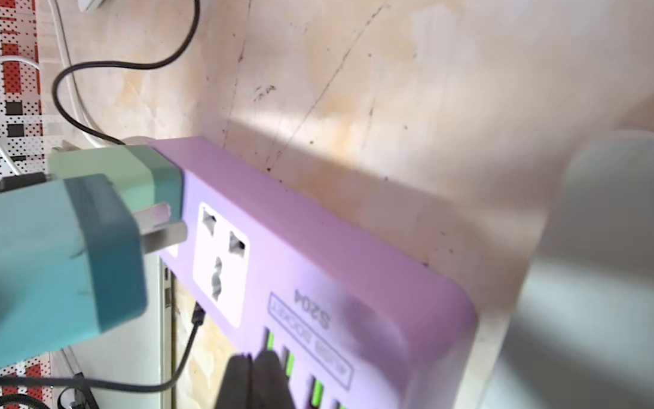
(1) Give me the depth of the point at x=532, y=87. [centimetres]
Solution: Estimated at 10.2 centimetres.
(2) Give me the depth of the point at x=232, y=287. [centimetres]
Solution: Estimated at 14.5 centimetres.
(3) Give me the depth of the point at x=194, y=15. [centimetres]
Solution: Estimated at 18.3 centimetres.
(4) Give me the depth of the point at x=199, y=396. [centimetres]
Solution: Estimated at 24.3 centimetres.
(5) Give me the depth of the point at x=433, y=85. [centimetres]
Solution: Estimated at 11.7 centimetres.
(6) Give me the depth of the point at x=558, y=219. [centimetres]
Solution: Estimated at 9.3 centimetres.
